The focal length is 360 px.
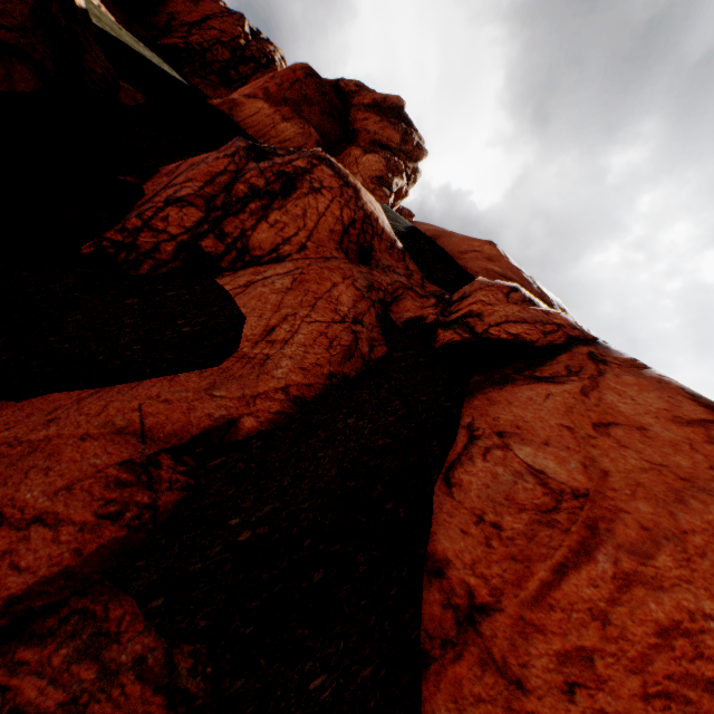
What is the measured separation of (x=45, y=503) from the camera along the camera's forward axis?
3.21 metres

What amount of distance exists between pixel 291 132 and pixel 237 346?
18.8 m

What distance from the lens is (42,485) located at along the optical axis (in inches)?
129

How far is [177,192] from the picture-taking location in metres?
6.53

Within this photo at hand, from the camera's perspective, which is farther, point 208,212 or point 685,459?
point 208,212

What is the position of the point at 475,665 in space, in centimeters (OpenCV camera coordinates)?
(100, 261, 302)

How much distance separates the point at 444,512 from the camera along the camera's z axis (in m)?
3.93

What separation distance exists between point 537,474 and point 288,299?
4165mm

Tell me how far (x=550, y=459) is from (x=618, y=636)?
1537mm

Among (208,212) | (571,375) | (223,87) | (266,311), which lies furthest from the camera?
(223,87)

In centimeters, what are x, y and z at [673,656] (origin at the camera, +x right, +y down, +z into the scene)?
(242, 229, 273)

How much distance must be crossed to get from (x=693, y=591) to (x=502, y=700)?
69.7 inches

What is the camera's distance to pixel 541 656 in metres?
2.90

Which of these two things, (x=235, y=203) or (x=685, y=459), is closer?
(x=685, y=459)

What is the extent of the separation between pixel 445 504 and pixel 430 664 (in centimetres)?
139

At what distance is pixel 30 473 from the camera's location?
3.32 metres

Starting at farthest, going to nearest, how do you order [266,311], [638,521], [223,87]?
[223,87], [266,311], [638,521]

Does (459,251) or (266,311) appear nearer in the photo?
(266,311)

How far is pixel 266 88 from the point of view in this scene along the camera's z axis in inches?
806

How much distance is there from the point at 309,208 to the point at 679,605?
7135 millimetres

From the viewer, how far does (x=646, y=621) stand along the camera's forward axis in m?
2.82

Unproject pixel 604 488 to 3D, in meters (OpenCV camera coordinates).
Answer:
(2.41, 1.28, 3.48)

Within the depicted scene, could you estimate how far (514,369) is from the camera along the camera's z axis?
532 cm
